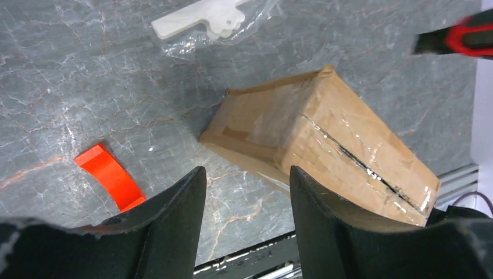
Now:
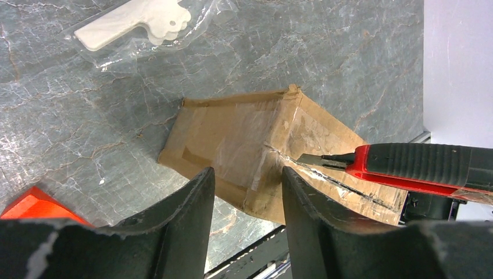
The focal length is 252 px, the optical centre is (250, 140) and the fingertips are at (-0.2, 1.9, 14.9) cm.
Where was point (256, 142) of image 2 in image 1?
[291, 112]
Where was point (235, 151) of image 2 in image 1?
[270, 122]
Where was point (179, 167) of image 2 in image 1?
[219, 141]
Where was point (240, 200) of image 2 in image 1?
[271, 155]
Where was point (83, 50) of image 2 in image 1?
[155, 38]
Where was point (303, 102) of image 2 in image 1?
[336, 82]
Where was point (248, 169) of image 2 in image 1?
[281, 132]
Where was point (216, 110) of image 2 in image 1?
[257, 94]
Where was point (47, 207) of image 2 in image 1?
[107, 161]
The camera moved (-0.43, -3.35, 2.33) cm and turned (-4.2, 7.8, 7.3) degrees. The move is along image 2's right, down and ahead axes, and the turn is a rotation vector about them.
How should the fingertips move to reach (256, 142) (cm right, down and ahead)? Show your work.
In image 1: (291, 112)
Lens distortion: small
Corrected for the turn = (291, 112) rotated by (4.2, -7.8, -7.3) degrees = (252, 91)
Shift in y = 91 − 142 = -51 px
Pixels from centre = 91 − 140 = -49 px
Depth = (focal length × move down − pixels from centre × move ahead) / shift = (252 × (-3.35) − (-49) × 2.33) / (-51) = (-844.2 − (-114.17)) / (-51) = -730.03 / (-51) = 14.3 cm
Right of the camera = (x − centre x) × depth / focal length = (256 − 250) × 14.3 / 252 = 0.3 cm
Down from the camera = (y − centre y) × depth / focal length = (142 − 140) × 14.3 / 252 = 0.1 cm
From the fingertips = (right, down, depth) − fingertips = (0.3, 0.1, 14.3) − (-0.2, 1.9, 14.9) = (0.5, -1.8, -0.6) cm
Would closing now pinch that exact spot? maybe
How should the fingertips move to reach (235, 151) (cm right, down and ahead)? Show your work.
In image 1: (270, 122)
Lens distortion: small
Corrected for the turn = (270, 122) rotated by (4.2, -7.8, -7.3) degrees = (232, 103)
Shift in y = 103 − 151 = -48 px
Pixels from centre = 103 − 140 = -37 px
Depth = (focal length × move down − pixels from centre × move ahead) / shift = (252 × (-3.35) − (-37) × 2.33) / (-48) = (-844.2 − (-86.21)) / (-48) = -757.99 / (-48) = 15.8 cm
Right of the camera = (x − centre x) × depth / focal length = (235 − 250) × 15.8 / 252 = -0.9 cm
Down from the camera = (y − centre y) × depth / focal length = (151 − 140) × 15.8 / 252 = 0.7 cm
From the fingertips = (right, down, depth) − fingertips = (-0.9, 0.7, 15.8) − (-0.2, 1.9, 14.9) = (-0.7, -1.2, 0.9) cm
Would closing now pinch that exact spot? maybe
